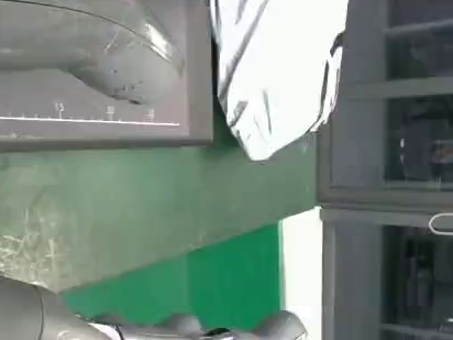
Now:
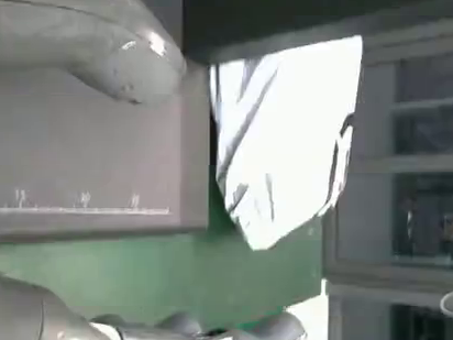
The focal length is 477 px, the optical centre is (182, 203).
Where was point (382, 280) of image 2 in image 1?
[375, 204]
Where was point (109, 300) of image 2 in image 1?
[128, 206]
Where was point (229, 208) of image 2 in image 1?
[230, 123]
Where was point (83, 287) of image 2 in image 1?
[105, 194]
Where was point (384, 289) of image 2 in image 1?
[376, 212]
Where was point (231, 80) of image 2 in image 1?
[229, 2]
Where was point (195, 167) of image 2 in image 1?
[199, 85]
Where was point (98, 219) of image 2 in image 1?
[118, 131]
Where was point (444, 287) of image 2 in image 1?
[434, 209]
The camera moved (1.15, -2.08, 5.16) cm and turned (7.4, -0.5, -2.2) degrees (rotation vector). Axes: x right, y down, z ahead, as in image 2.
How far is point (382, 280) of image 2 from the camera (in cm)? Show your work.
In image 1: (375, 204)
Lens distortion: small
With the camera's turn undone = (375, 204) rotated by (-7.4, 0.5, 2.2) degrees = (380, 274)
Parallax in y = 274 - 280 = -6 px, too small to triangulate
Estimated depth ~ 225.8 cm
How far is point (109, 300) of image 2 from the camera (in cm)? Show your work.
In image 1: (128, 206)
Lens distortion: small
With the camera's turn undone = (128, 206) rotated by (-7.4, 0.5, 2.2) degrees = (130, 266)
Parallax in y = 266 - 300 = -34 px
Pixels from centre = 266 - 203 = 63 px
Depth = (focal length * move down - pixels from centre * move ahead) / parallax = (477 * (-2.08) - 63 * 5.16) / (-34) = (-992.16 - 325.08) / (-34) = -1317.24 / (-34) = 38.7 cm
